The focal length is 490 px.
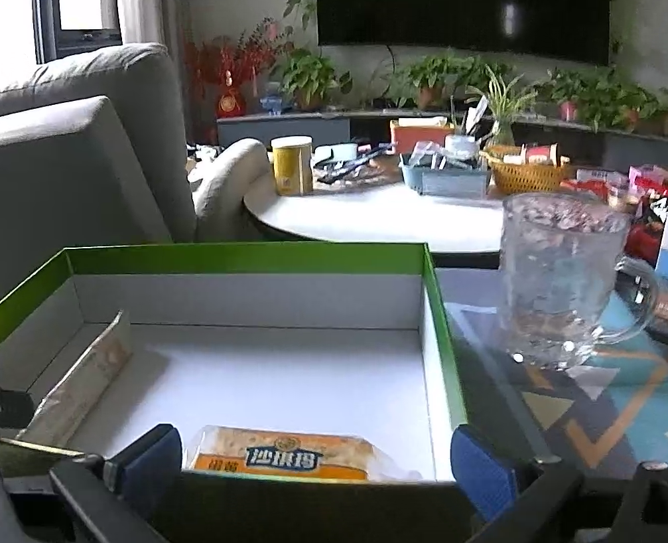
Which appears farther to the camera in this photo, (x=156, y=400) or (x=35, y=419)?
(x=156, y=400)

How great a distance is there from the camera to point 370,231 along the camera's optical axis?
2.769 feet

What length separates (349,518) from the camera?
0.502 ft

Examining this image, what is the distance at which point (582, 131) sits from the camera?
230.2cm

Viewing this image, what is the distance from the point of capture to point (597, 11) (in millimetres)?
2194

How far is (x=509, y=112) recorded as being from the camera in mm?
1225

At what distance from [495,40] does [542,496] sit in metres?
2.752

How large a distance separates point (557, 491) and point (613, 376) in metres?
0.273

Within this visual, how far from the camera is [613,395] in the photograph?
0.919 ft

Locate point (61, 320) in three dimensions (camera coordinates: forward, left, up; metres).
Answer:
(0.345, 0.214, -0.035)

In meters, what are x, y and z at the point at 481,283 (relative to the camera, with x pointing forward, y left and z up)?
(0.430, -0.132, -0.009)

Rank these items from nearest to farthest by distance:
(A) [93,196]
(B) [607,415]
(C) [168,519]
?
1. (C) [168,519]
2. (B) [607,415]
3. (A) [93,196]

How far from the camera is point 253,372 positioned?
0.320 m

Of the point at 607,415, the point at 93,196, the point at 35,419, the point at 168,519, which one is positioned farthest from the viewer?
the point at 93,196

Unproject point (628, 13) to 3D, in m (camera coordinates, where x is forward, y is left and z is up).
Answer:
(2.187, -1.694, 1.522)

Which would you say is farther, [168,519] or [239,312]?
[239,312]

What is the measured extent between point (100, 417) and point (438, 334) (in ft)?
0.688

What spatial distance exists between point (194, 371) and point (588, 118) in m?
2.630

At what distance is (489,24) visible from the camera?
91.16 inches

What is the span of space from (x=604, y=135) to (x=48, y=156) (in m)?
2.627

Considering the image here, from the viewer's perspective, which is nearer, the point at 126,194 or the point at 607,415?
the point at 607,415

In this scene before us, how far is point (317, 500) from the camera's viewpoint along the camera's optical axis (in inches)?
5.91

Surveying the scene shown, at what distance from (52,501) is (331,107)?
2596mm
